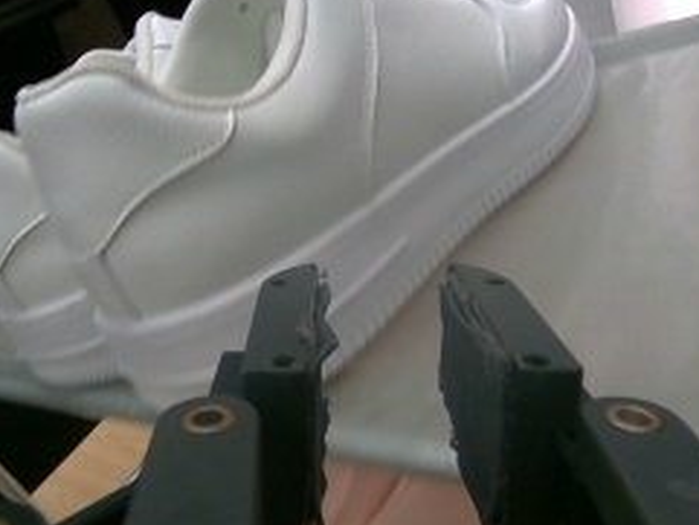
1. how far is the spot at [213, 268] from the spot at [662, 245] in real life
13.3 centimetres.
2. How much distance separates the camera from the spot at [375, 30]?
20.0 centimetres.
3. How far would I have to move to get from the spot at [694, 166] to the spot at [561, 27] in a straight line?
8.4 centimetres.
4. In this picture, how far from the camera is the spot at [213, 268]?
18.0 centimetres.
